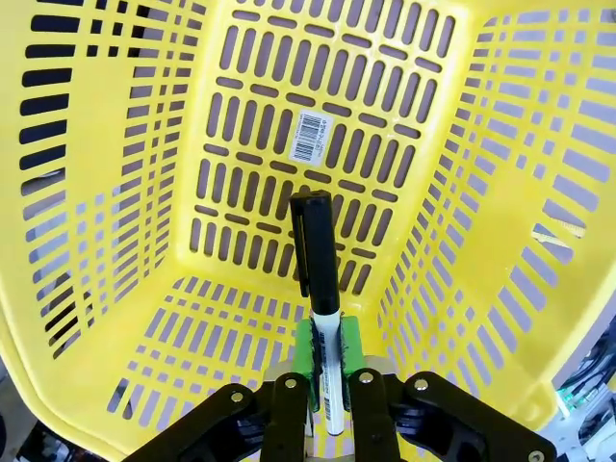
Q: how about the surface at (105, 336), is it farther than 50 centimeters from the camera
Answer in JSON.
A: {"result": false}
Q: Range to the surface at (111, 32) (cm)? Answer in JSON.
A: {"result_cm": 13.1}
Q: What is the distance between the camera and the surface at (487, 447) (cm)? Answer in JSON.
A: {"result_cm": 6.8}
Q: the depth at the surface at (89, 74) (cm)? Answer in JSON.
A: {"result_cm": 13.1}
